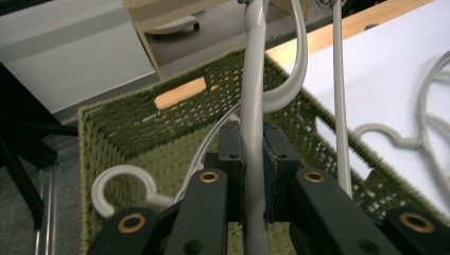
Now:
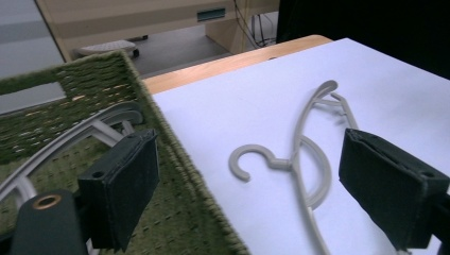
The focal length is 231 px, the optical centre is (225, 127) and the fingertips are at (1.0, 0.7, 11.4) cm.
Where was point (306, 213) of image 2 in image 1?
[445, 190]
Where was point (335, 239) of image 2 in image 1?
out of view
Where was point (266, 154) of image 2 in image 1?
[391, 133]
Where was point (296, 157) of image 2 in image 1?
[425, 136]
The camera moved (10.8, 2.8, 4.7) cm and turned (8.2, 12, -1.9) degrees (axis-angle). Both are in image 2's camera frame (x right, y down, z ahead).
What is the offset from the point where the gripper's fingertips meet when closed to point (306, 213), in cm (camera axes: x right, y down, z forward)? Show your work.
Same point in image 1: (445, 190)
Lens distortion: small
Without the rotation = (445, 190) rotated by (-8.2, -12, 1.9) degrees = (372, 220)
Parallax in x = 372 − 306 = 66 px
Pixels from centre = 372 − 225 = 147 px
Depth = (focal length × move right − pixels from centre × move ahead) / parallax = (231 × 10.8 − 147 × 4.7) / 66 = (2494.8 − 690.9) / 66 = 1803.9 / 66 = 27.3 cm
Right of the camera = (x − centre x) × depth / focal length = (306 − 225) × 27.3 / 231 = 9.6 cm
Down from the camera = (y − centre y) × depth / focal length = (213 − 127) × 27.3 / 231 = 10.2 cm
Offset = (right, down, depth) − fingertips = (9.6, 10.2, 27.3) − (1.0, 0.7, 11.4) = (8.6, 9.5, 15.9) cm
If I closed now, would that point be between the fingertips? no
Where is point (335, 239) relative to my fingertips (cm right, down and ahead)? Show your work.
Same point in image 1: out of view, so can't triangulate
Depth by eye ≈ 24.9 cm
Right of the camera ≈ 12.0 cm
Down from the camera ≈ 12.2 cm
Offset = (right, down, depth) − fingertips = (12.0, 12.2, 24.9) − (1.0, 0.7, 11.4) = (11.0, 11.5, 13.5) cm
If I closed now, would that point be between the fingertips? no
